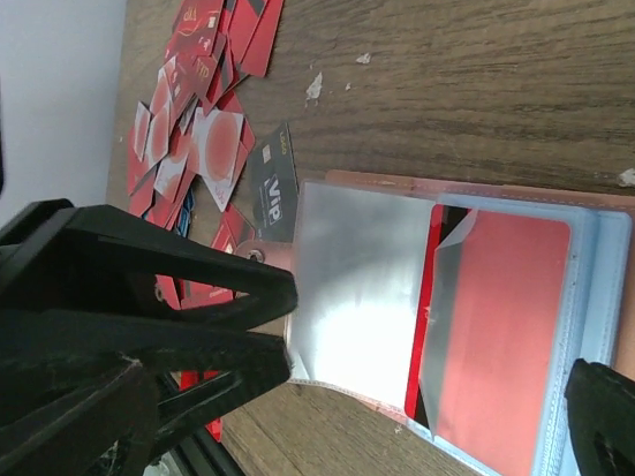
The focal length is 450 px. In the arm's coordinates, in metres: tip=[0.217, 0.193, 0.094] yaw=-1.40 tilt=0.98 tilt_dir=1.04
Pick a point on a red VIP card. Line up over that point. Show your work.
Red VIP card: at (255, 62)
Where the gripper would land: (531, 355)
Offset right in the image ≈ -0.197 m
Offset up in the image ≈ 0.176 m
Image right, in the arm's axes = (cos(yaw), sin(yaw)) = (cos(-1.40), sin(-1.40)) = (0.170, -0.985)
Image up, in the arm's axes = (-sin(yaw), cos(yaw)) = (0.985, 0.170)
Move = offset right × image right + offset up × image up = -0.197 × (0.170, -0.985) + 0.176 × (0.985, 0.170) = (0.140, 0.224) m
Goal = tip + move = (0.217, 0.193) + (0.140, 0.224) = (0.357, 0.417) m
Distance to move = √(0.140² + 0.224²) = 0.264 m
Lined up before the move (within 0.02 m)? 0.264 ≥ 0.02, so no
